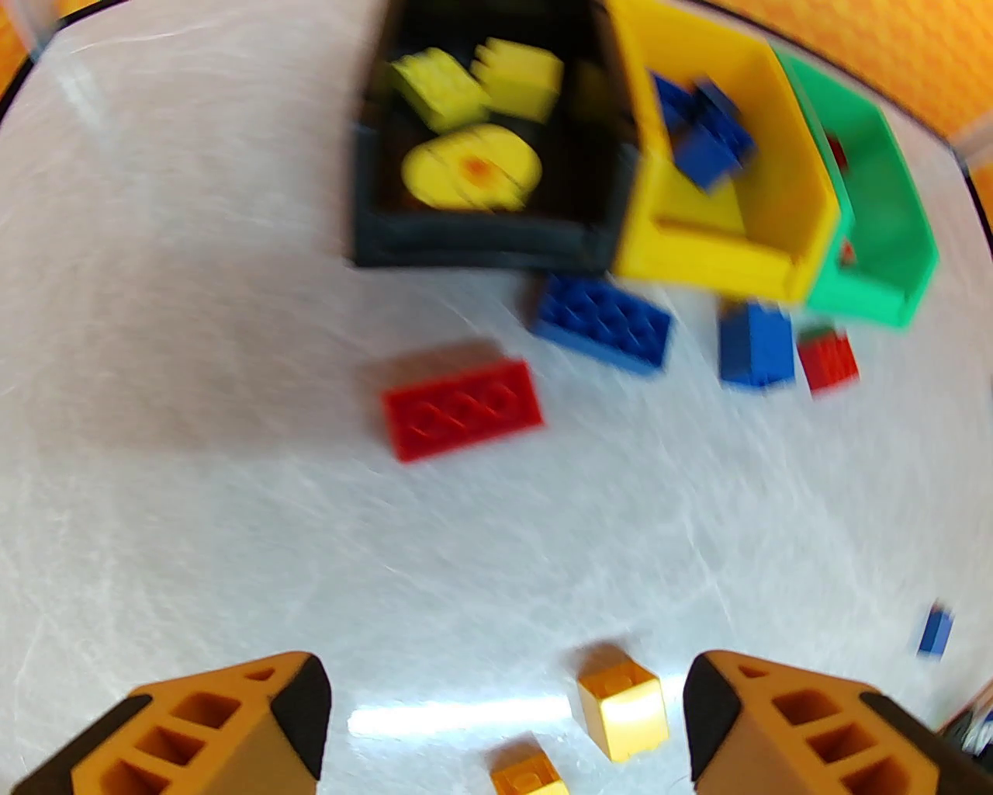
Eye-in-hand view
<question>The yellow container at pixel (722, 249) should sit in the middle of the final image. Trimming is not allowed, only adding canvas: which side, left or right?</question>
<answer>right</answer>
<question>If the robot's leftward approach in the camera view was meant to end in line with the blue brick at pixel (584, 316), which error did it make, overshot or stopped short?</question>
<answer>overshot</answer>
